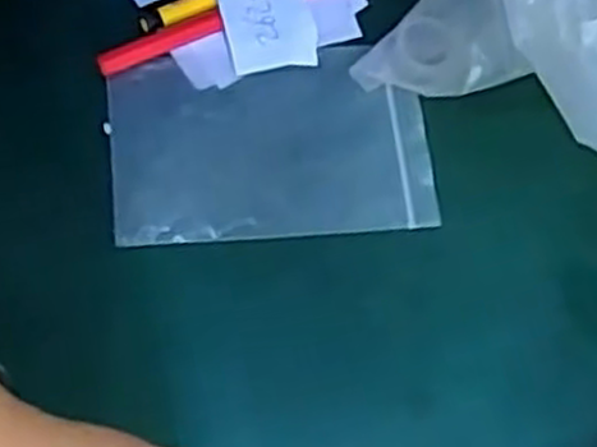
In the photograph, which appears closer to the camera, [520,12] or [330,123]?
[520,12]

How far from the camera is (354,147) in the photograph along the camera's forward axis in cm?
37.7

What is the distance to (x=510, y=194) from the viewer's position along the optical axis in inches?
14.76

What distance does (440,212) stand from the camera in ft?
1.22

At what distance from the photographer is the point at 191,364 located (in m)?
0.34

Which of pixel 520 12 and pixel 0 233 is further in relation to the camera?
pixel 0 233

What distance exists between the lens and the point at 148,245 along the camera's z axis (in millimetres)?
353

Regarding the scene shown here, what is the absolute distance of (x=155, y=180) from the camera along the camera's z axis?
0.36 metres

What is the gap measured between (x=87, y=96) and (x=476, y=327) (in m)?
0.18

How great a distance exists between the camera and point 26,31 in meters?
0.38

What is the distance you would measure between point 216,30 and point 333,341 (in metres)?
0.14

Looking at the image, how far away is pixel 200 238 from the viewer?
35.6 cm

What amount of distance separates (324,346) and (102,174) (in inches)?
4.25

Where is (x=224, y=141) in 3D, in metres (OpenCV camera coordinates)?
(-0.029, -0.033, 0.371)

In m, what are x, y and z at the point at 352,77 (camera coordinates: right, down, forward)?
(0.022, -0.060, 0.383)

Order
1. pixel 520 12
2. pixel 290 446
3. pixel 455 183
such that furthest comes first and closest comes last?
pixel 455 183 > pixel 290 446 > pixel 520 12

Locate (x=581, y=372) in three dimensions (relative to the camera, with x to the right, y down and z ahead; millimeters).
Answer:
(105, 56, 356)

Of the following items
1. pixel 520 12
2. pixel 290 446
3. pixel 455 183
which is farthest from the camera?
pixel 455 183

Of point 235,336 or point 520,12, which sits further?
point 235,336

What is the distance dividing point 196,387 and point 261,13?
0.15 meters

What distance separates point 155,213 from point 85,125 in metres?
0.05

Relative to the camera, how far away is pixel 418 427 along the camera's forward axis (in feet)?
1.13

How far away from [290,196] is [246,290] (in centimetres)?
4.2
